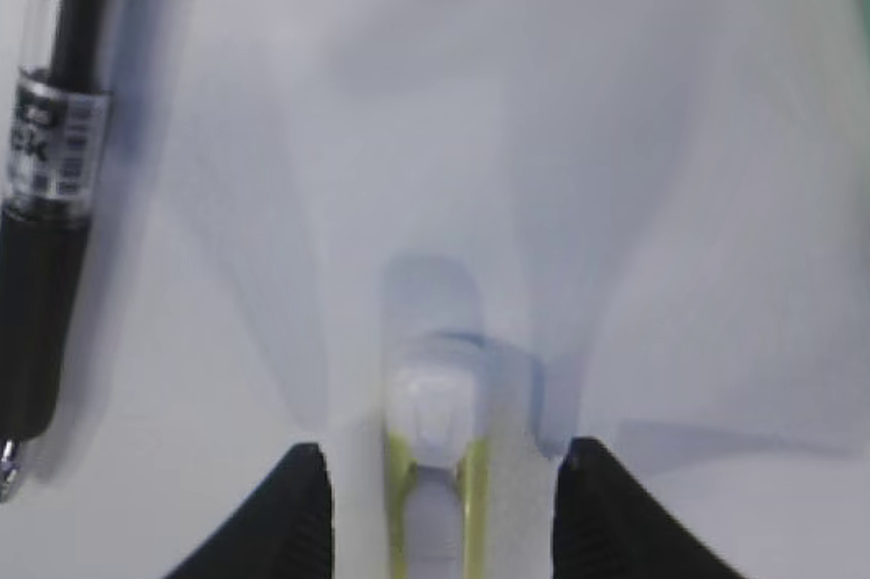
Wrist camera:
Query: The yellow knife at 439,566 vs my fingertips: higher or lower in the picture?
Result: The yellow knife at 439,566 is lower in the picture.
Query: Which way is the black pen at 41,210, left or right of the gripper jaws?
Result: Left, that's it.
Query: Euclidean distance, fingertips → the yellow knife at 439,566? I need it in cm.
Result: Approximately 1.6 cm.
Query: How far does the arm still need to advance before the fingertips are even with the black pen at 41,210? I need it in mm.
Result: Still 8 mm.
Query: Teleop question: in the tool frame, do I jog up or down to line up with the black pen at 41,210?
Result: Go up.
